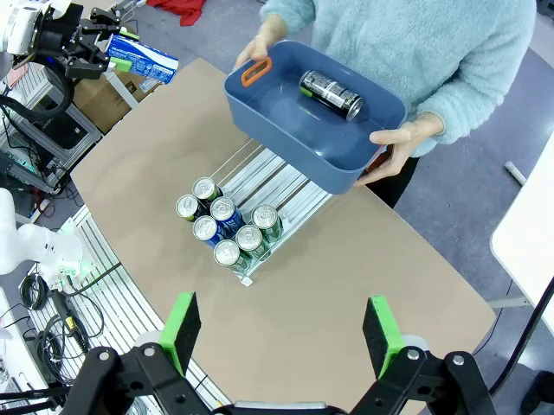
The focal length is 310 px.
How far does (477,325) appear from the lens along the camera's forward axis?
2.054 feet

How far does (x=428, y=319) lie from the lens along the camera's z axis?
2.121ft

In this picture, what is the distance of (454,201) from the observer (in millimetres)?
1640

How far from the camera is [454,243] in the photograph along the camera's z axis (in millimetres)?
1575

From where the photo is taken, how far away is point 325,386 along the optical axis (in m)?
0.63

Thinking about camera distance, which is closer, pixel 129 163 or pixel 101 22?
pixel 101 22

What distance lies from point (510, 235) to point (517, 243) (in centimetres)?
3.2

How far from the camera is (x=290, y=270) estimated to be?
2.351 ft

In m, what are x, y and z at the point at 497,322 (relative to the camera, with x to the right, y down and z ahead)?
(1.282, 0.613, 1.405)

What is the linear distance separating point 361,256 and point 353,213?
10.7cm

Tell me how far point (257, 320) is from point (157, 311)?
25.5 cm

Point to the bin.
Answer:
(286, 130)

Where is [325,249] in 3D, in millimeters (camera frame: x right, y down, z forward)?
(115, 76, 722)

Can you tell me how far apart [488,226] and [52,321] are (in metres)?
2.21

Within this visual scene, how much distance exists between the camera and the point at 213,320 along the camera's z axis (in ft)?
2.31

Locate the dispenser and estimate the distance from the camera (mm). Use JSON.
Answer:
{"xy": [282, 184], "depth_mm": 775}

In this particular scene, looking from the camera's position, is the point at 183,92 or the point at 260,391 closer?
the point at 260,391

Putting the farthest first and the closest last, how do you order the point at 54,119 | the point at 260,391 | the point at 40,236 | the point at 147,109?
the point at 54,119 → the point at 147,109 → the point at 40,236 → the point at 260,391

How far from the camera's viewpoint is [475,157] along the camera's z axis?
1690 millimetres
